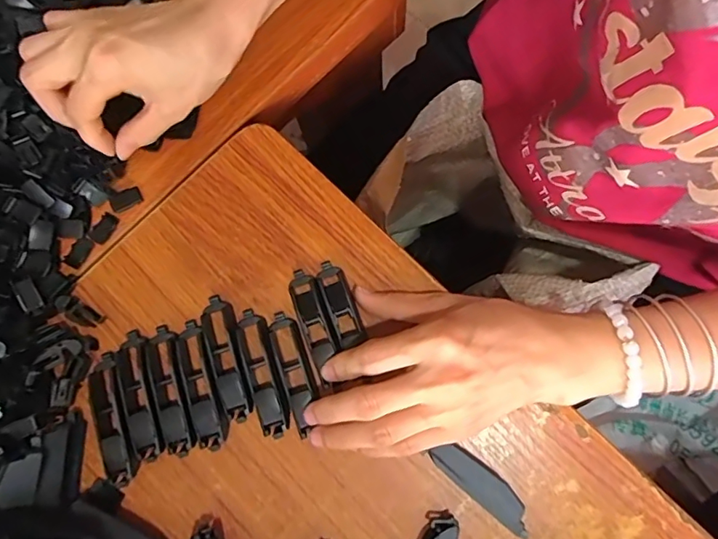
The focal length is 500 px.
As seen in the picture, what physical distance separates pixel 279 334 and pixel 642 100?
0.766 ft

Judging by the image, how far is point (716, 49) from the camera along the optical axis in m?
0.180

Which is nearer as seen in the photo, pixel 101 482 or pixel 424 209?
pixel 101 482

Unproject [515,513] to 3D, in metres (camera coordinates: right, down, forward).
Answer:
(0.087, 0.135, 0.282)

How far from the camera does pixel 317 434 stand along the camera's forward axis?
0.287m

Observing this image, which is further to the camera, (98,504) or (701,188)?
(98,504)

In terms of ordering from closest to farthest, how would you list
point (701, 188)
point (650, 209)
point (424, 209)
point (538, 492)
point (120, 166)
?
point (701, 188) < point (650, 209) < point (538, 492) < point (120, 166) < point (424, 209)

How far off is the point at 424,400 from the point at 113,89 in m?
0.243

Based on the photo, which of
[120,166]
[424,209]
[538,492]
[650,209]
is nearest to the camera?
[650,209]

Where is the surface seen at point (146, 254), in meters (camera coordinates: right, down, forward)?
(-0.140, -0.010, 0.333)

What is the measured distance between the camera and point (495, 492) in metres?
0.288

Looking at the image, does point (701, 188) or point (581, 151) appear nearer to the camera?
point (701, 188)

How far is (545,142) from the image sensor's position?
304 millimetres

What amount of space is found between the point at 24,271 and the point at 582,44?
370 millimetres

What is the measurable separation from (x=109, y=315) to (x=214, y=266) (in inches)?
2.91

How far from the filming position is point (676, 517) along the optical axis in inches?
11.40

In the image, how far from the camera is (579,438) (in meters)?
0.300

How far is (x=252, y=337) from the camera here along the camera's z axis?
0.322 metres

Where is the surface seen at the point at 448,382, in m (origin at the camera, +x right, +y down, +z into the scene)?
(0.045, 0.057, 0.254)

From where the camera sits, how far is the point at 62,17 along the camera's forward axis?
0.296 m

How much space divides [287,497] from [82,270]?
0.646ft

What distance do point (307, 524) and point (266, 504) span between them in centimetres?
2.7

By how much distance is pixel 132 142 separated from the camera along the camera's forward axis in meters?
0.325
